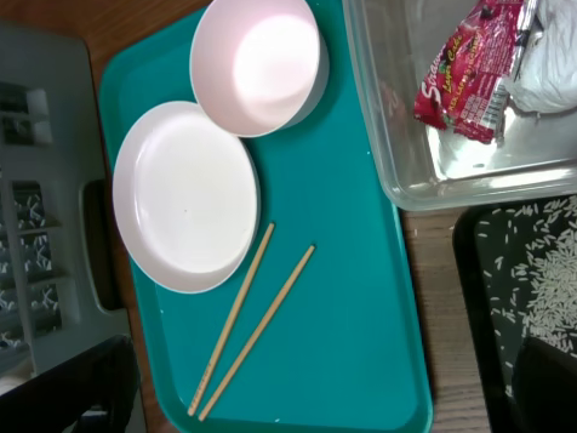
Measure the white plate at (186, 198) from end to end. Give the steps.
True size ~ 19.2 cm
Edges: (186, 102), (186, 292)
Apparent size = 292 - 102 = 190 px
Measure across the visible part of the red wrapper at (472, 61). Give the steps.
True size ~ 4.7 cm
Edges: (440, 53), (511, 71)
Apparent size = sqrt((511 - 440)**2 + (71 - 53)**2) = 73 px
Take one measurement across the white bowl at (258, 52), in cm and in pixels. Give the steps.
True size ~ 11.6 cm
Edges: (190, 66), (327, 66)
Apparent size = 327 - 190 = 137 px
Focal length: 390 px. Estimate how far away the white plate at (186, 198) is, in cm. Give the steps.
Distance = focal length * true size / apparent size = 390 * 19.2 / 190 = 39.4 cm
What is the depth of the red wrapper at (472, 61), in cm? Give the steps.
Distance = focal length * true size / apparent size = 390 * 4.7 / 73 = 25.1 cm
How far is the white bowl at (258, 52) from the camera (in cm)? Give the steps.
Distance = focal length * true size / apparent size = 390 * 11.6 / 137 = 33.0 cm
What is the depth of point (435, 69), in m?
0.270
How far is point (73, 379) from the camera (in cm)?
7.2
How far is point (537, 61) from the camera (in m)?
0.234
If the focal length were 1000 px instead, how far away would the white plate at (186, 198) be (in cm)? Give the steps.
Distance = focal length * true size / apparent size = 1000 * 19.2 / 190 = 101.1 cm
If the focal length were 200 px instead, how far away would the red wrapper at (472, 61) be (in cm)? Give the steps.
Distance = focal length * true size / apparent size = 200 * 4.7 / 73 = 12.9 cm
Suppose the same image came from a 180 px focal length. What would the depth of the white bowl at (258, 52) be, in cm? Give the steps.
Distance = focal length * true size / apparent size = 180 * 11.6 / 137 = 15.2 cm
